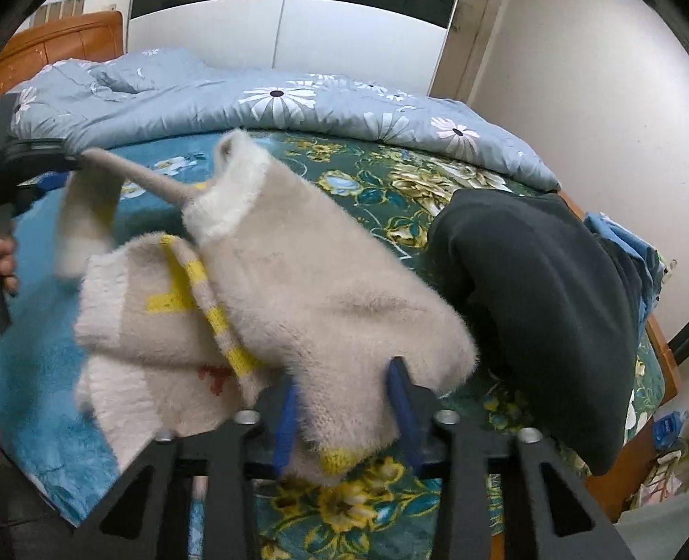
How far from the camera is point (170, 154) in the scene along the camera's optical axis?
1.527ft

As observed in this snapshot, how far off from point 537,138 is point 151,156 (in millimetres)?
2887

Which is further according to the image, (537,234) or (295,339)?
(537,234)

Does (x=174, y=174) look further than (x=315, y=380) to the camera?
Yes

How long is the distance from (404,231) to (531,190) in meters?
0.63

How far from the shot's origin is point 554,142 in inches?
67.83

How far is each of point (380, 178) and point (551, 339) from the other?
0.41 metres

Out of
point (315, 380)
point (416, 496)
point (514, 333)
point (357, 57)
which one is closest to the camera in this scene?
point (315, 380)

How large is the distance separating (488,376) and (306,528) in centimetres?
20.8

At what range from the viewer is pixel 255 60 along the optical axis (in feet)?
4.10

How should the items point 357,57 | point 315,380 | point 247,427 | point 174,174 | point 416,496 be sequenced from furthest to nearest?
point 357,57, point 174,174, point 416,496, point 315,380, point 247,427

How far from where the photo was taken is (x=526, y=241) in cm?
19.5

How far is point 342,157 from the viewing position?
1.760 feet

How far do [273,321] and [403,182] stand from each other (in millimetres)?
458

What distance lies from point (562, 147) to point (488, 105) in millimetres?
1415

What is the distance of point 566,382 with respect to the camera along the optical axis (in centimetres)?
14.8

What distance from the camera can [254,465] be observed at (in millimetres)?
59

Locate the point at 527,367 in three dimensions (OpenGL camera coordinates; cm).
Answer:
(14.6, -6.8, -18.1)

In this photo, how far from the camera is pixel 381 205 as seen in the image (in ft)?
1.39

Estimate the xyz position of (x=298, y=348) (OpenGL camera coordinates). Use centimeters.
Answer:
(-1.8, -2.7, -10.7)

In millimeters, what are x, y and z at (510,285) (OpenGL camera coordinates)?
(131, -3, -194)

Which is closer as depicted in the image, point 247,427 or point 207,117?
point 247,427

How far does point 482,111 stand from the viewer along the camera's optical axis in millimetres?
2758
